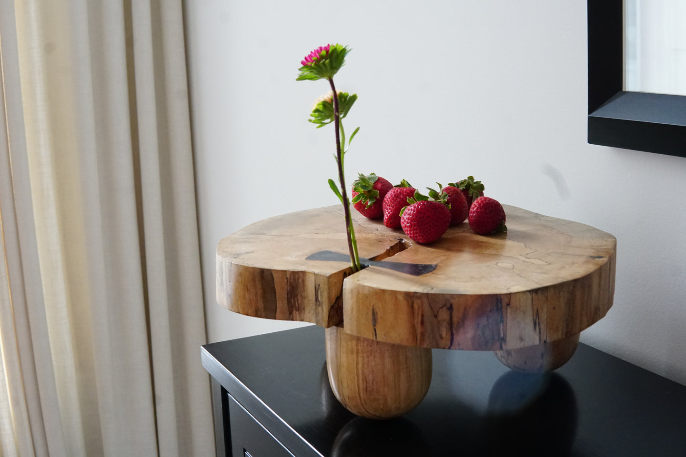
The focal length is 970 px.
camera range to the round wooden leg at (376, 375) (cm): 72.9
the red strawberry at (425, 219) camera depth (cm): 76.0
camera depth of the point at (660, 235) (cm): 81.6
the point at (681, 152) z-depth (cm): 76.9
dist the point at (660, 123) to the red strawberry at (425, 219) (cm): 20.8
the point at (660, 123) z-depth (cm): 77.9
